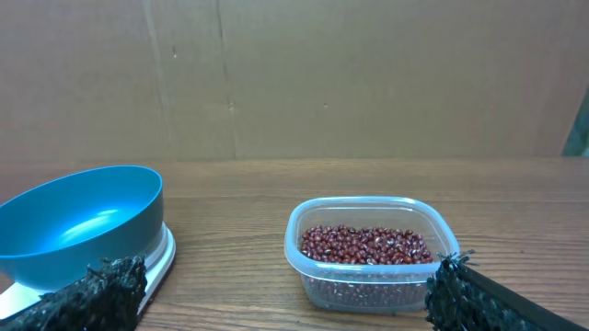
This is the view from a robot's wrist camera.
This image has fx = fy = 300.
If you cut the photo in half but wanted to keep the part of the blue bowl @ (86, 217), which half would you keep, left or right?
left
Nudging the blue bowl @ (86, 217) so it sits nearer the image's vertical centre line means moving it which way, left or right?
right
